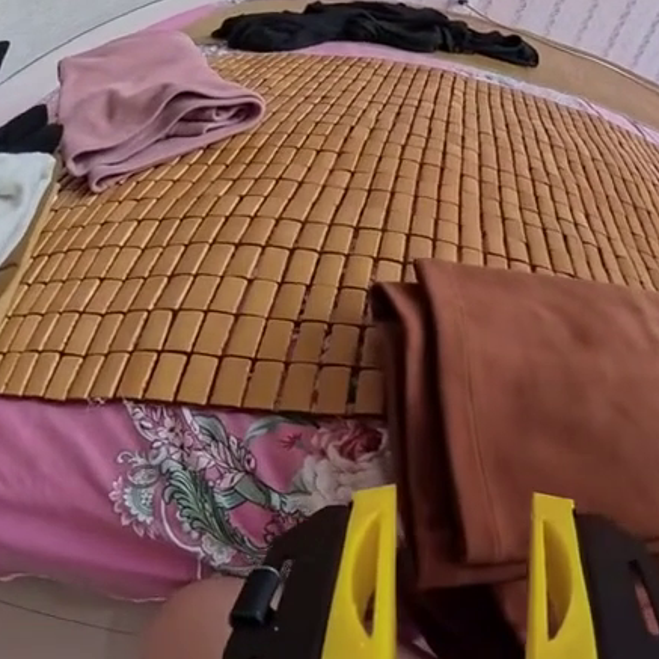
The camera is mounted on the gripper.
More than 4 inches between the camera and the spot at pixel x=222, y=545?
Yes
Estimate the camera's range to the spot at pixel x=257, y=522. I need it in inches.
8.1 inches
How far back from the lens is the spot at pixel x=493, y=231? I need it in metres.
0.360 metres
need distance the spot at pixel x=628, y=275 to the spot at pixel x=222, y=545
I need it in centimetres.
40.4 centimetres
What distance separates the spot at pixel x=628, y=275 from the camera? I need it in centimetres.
34.7 centimetres
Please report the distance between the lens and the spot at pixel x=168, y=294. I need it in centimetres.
30.2 centimetres
